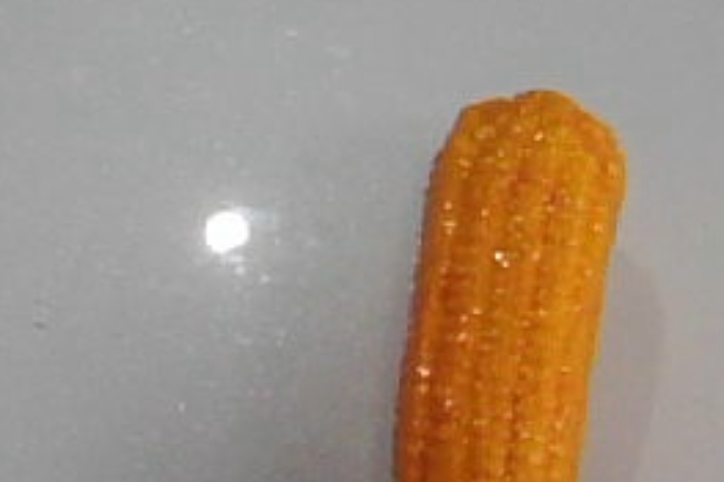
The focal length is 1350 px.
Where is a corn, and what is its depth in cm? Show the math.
Pixel: (507, 378)
Edge pixels: (404, 369), (591, 399)
Size in pixels = sqrt((591 - 404)^2 + (399 - 369)^2) = 189 px
Actual size: about 4.2 cm
Distance from the camera = focal length * actual size / size in pixels = 1350 * 4.2 / 189 = 30.0 cm
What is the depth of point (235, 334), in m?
0.346
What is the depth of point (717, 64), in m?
0.366
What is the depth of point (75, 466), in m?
0.335
